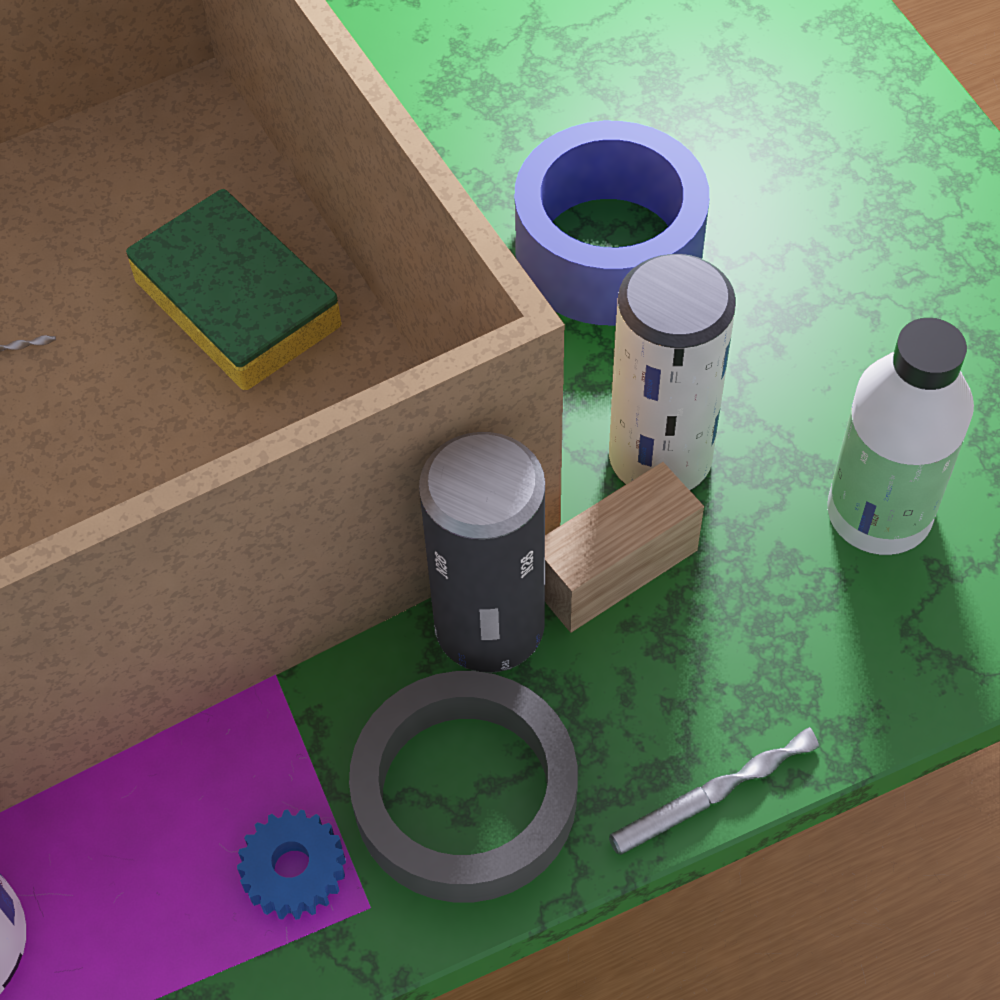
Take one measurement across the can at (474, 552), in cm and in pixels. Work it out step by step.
True size: about 5.1 cm
Edge pixels: (426, 552), (544, 552)
Size in pixels = 544 - 426 = 118 px
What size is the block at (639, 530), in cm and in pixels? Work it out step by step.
True size: about 8.4 cm
Edge pixels: (545, 592), (693, 495)
Size in pixels = sqrt((693 - 545)^2 + (592 - 495)^2) = 177 px
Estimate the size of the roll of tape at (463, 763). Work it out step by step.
True size: about 10.5 cm
Edge pixels: (463, 671), (463, 901)
Size in pixels = 901 - 671 = 230 px
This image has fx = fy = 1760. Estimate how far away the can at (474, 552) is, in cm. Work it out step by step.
Distance from the camera = focal length * true size / size in pixels = 1760 * 5.1 / 118 = 76.1 cm
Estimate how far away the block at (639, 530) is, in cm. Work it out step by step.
Distance from the camera = focal length * true size / size in pixels = 1760 * 8.4 / 177 = 83.5 cm
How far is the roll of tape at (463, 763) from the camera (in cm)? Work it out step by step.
Distance from the camera = focal length * true size / size in pixels = 1760 * 10.5 / 230 = 80.3 cm
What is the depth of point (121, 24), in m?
1.00
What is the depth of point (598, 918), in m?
0.79
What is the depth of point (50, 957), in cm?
76.9
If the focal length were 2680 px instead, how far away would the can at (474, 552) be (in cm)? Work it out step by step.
Distance from the camera = focal length * true size / size in pixels = 2680 * 5.1 / 118 = 115.8 cm
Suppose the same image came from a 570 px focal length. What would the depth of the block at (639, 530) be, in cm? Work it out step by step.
Distance from the camera = focal length * true size / size in pixels = 570 * 8.4 / 177 = 27.1 cm
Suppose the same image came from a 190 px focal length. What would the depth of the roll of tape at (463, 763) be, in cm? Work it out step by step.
Distance from the camera = focal length * true size / size in pixels = 190 * 10.5 / 230 = 8.7 cm
